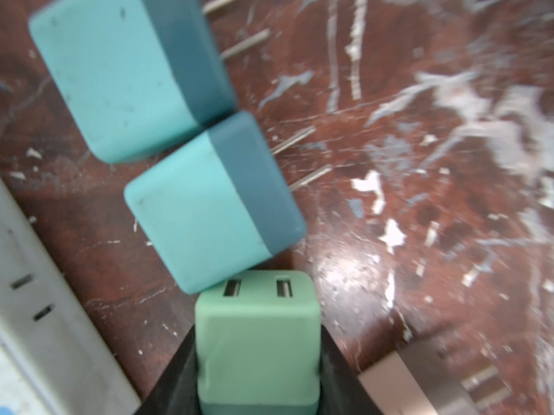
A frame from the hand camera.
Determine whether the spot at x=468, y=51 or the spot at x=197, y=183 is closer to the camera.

spot at x=197, y=183

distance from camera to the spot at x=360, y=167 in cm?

9.7

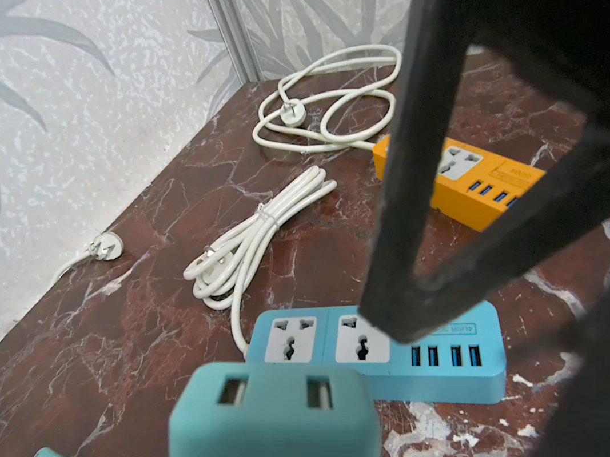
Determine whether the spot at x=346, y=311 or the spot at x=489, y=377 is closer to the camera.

spot at x=489, y=377

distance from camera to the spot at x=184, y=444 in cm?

6.6

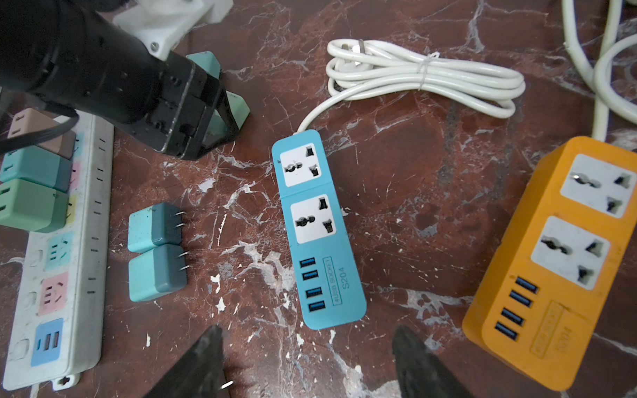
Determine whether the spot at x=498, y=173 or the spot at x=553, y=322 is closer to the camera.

spot at x=553, y=322

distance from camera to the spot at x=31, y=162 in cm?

23.3

